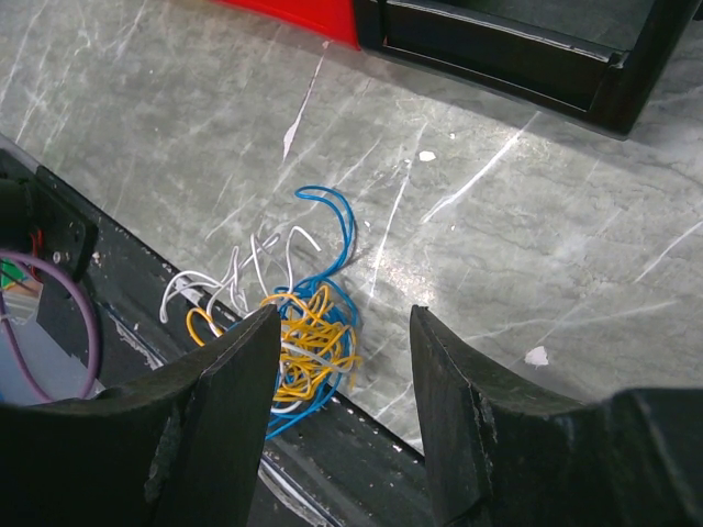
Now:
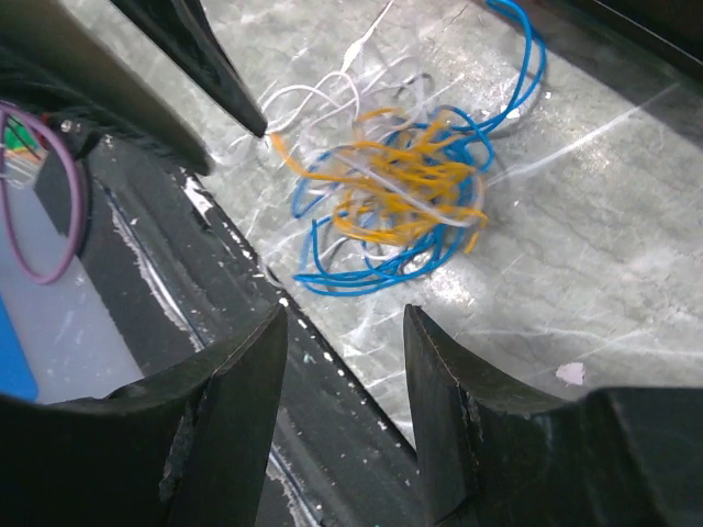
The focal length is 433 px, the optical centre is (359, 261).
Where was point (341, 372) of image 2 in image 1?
[350, 411]
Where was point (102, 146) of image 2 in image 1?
[92, 267]
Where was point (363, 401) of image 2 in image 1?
[375, 431]
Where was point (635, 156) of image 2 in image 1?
[531, 168]
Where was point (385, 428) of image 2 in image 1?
[400, 450]
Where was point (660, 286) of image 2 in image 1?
[582, 265]
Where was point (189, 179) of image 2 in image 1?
[177, 276]
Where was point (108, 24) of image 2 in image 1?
[75, 160]
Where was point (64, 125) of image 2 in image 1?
[54, 257]
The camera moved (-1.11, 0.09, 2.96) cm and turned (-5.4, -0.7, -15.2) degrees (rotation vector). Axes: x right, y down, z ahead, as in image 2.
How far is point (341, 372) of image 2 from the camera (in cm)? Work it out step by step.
Match in image 1: (350, 411)
Lens distortion: small
Corrected for the turn = (350, 411) rotated by (5.4, 0.7, 15.2) degrees = (323, 360)
Parallax in x = 323 - 341 = -18 px
Pixels from centre = 323 - 359 = -36 px
Depth = (focal length * move right - pixels from centre * move ahead) / parallax = (433 * (-1.11) - (-36) * 2.96) / (-18) = (-480.63 - (-106.56)) / (-18) = -374.07 / (-18) = 20.8 cm
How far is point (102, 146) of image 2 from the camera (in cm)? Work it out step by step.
Match in image 1: (92, 267)
Lens distortion: small
Corrected for the turn = (92, 267) rotated by (5.4, 0.7, 15.2) degrees = (110, 157)
Parallax in y = 157 - 146 = 11 px
Pixels from centre = 157 - 261 = -104 px
Depth = (focal length * move down - pixels from centre * move ahead) / parallax = (433 * 0.09 - (-104) * 2.96) / 11 = (38.97 - (-307.84)) / 11 = 346.81 / 11 = 31.5 cm
